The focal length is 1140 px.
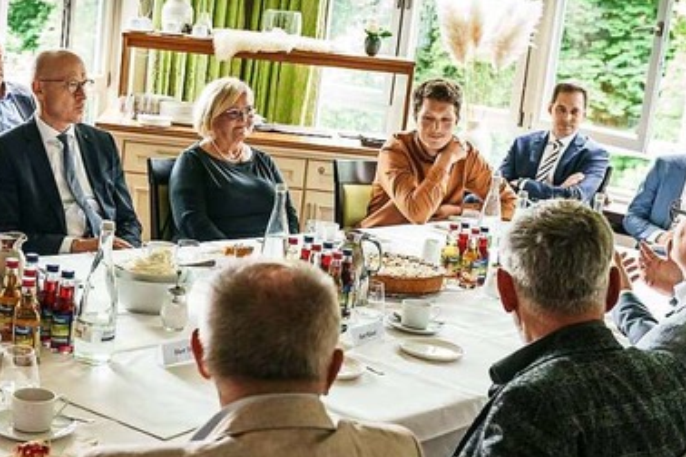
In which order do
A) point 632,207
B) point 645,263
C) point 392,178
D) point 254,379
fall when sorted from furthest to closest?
point 632,207 > point 392,178 > point 645,263 > point 254,379

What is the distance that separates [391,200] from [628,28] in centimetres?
224

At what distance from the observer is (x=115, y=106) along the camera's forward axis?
20.0 ft

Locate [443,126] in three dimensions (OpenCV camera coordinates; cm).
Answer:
(39, -40, 450)

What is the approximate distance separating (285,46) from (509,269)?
404 cm

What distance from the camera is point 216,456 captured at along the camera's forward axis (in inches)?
48.6

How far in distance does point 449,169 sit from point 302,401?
316 centimetres

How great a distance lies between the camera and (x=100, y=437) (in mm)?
1850

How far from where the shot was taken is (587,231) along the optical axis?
1.83 meters

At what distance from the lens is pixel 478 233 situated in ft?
11.2

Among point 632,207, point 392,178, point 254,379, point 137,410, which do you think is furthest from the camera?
point 632,207

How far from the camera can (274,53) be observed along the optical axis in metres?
5.77

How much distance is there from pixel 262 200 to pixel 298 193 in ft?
5.40

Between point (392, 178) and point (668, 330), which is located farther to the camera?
point (392, 178)

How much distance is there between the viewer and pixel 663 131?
6.10 meters

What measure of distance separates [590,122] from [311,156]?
1603mm

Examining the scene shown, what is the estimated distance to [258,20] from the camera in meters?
6.59

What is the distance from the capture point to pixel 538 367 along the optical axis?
172 cm

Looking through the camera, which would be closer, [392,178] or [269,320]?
[269,320]

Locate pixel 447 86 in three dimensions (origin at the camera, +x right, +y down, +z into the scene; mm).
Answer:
(407, -560, 4530)

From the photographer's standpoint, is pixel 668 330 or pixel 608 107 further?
pixel 608 107

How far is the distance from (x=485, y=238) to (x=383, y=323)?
79 centimetres

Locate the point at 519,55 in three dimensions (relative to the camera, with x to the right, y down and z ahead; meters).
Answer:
(0.94, -0.93, 6.22)
